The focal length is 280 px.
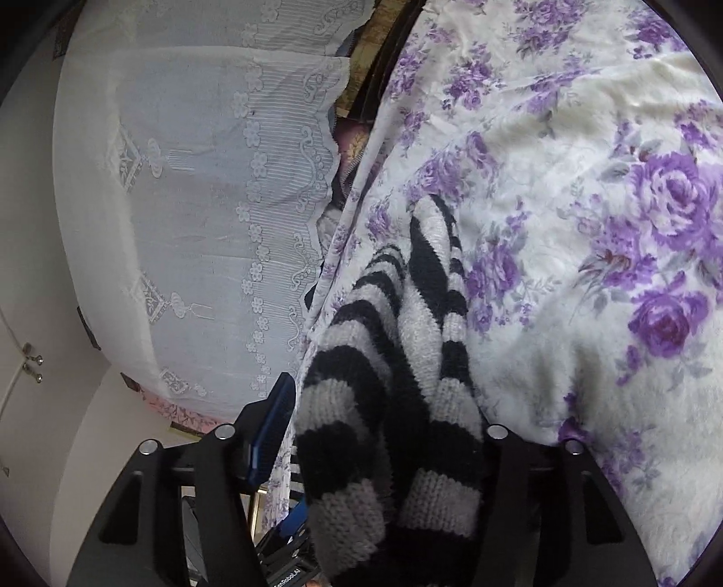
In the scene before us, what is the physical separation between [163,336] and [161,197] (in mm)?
520

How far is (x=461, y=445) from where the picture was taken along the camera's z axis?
61mm

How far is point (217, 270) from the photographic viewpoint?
0.64 meters

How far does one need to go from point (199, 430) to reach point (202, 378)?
3.273 ft

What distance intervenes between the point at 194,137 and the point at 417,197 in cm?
47.6

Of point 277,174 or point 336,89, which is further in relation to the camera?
point 277,174

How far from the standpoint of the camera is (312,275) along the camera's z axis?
643mm

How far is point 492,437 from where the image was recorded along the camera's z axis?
7.0 cm

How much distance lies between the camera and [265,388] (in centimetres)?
95.0

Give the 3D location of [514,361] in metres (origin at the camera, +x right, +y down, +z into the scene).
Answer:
(0.054, 0.020, 0.088)

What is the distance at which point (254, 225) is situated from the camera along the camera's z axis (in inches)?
21.45

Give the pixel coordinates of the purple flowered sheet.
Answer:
(610, 226)

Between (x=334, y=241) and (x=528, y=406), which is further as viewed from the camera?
(x=334, y=241)

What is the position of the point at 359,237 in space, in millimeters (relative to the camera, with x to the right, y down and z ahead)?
(-4, -78, 309)

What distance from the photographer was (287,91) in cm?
32.7

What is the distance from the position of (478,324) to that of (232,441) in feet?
0.36

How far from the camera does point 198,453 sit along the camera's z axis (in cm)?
6.2
